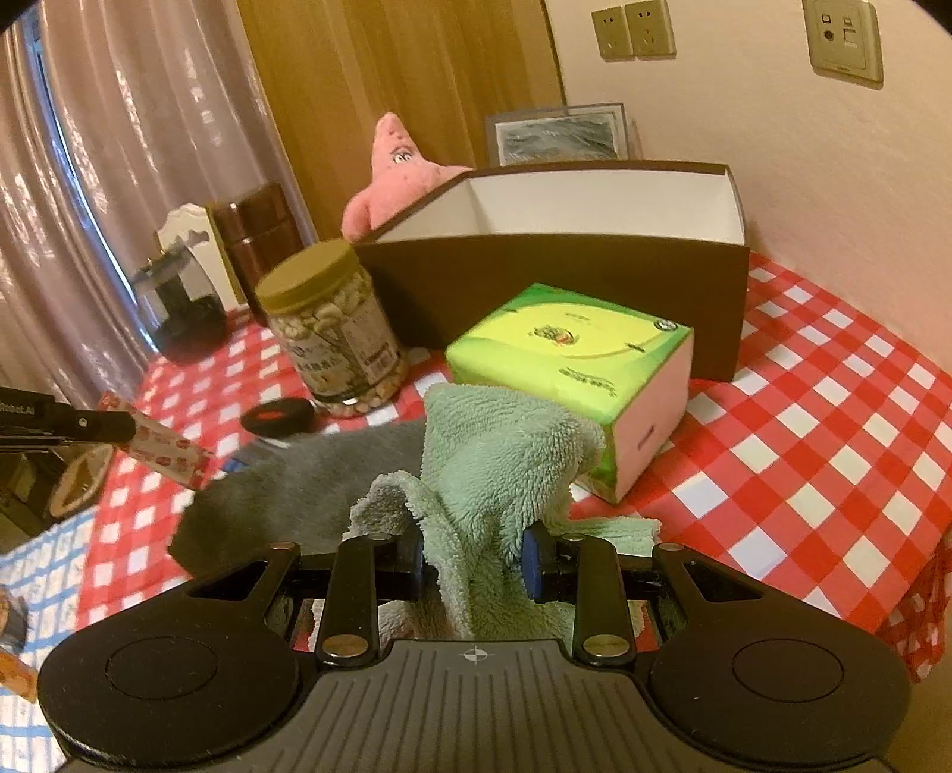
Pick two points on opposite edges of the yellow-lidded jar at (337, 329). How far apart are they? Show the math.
Real size ≈ 8.8 cm
Edge pixels: (290, 357), (379, 305)
Size in pixels = √((379 − 290)² + (357 − 305)²) = 103 px
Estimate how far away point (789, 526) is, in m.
0.213
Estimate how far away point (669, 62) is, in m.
0.409
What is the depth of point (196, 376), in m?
0.539
